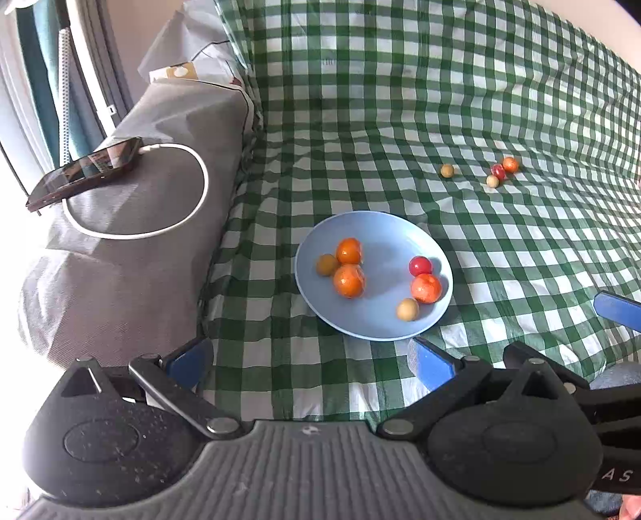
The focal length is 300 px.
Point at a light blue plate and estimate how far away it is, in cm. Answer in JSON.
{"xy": [390, 241], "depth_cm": 39.2}
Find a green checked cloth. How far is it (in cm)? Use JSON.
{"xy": [372, 94], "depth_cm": 55.6}
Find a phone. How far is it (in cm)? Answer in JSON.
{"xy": [101, 167], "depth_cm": 23.8}
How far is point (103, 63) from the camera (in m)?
0.542
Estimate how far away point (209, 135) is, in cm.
35.6
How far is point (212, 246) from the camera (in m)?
0.350
